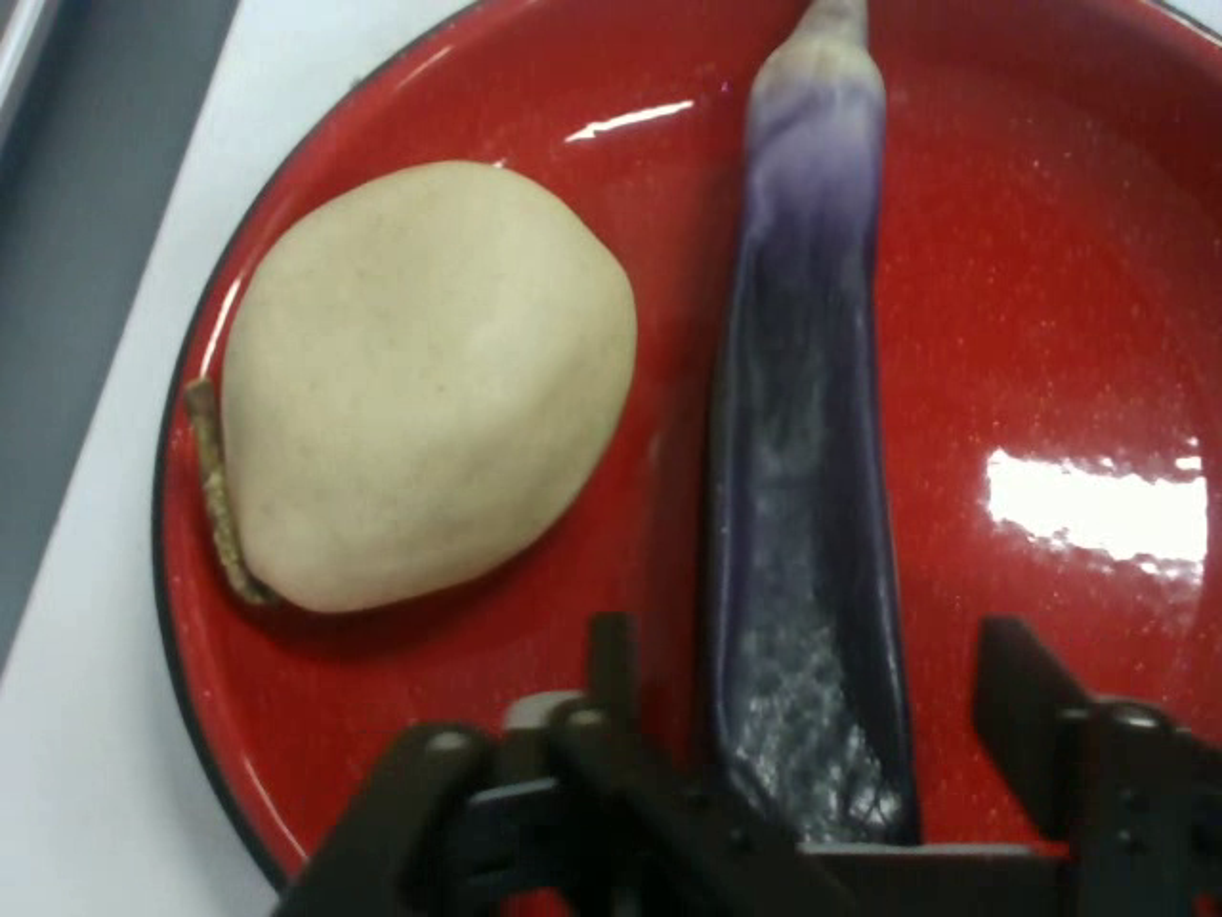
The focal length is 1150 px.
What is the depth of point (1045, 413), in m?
0.25
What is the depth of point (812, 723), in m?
0.20
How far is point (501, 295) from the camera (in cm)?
20.3
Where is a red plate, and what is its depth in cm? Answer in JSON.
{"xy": [1051, 268], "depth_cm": 25.7}
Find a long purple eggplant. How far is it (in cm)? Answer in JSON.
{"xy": [804, 597], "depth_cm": 20.5}
